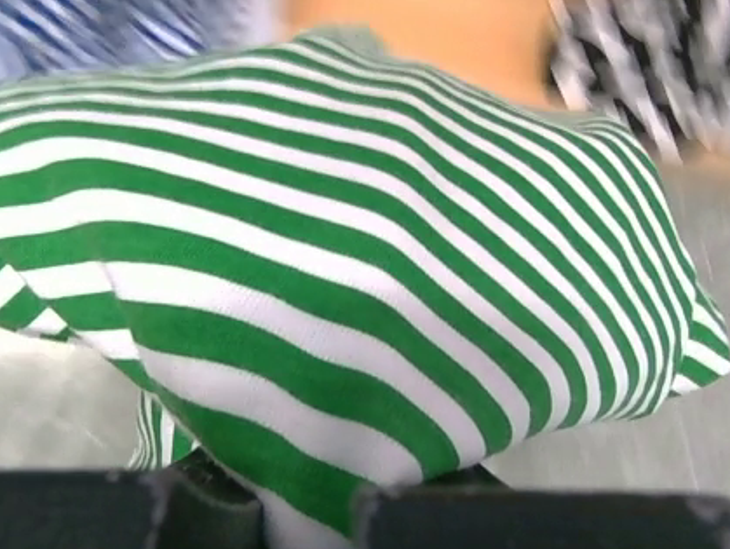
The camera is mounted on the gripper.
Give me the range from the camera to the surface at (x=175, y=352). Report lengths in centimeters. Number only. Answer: 8.1
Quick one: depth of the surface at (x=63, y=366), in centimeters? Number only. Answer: 40.0
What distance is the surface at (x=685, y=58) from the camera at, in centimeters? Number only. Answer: 49.9
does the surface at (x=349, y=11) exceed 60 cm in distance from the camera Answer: No
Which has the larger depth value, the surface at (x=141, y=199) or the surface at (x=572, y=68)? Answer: surface at (x=572, y=68)
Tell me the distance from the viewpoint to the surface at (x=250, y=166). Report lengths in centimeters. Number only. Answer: 8.9
